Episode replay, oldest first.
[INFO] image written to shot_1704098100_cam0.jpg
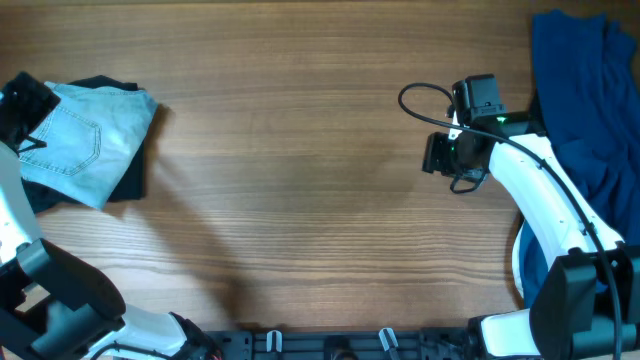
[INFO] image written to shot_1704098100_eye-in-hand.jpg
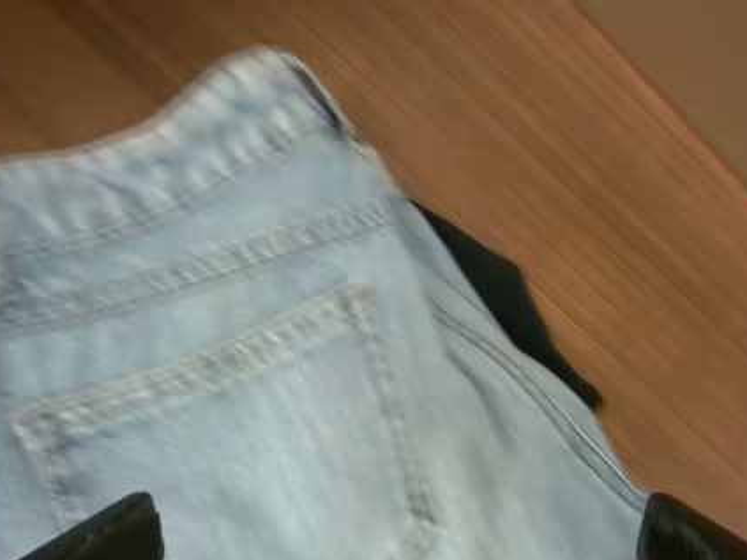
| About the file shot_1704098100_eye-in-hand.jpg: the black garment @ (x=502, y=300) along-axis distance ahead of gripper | 23.9 cm. |
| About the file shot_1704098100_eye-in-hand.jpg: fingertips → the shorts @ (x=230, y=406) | 20.0 cm. |
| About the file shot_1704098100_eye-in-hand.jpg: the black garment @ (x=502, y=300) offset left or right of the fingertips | Right: 5.7 cm. |
